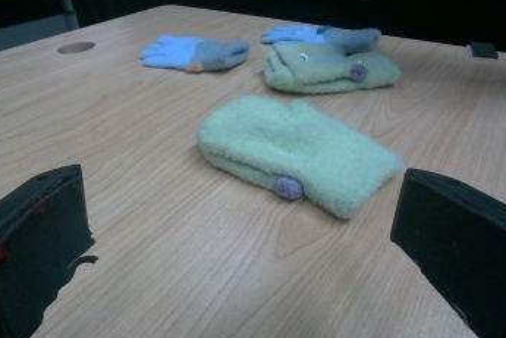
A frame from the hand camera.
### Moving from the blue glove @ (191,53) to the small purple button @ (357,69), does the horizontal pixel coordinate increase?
Yes

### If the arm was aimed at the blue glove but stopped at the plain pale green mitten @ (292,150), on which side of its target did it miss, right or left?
Right

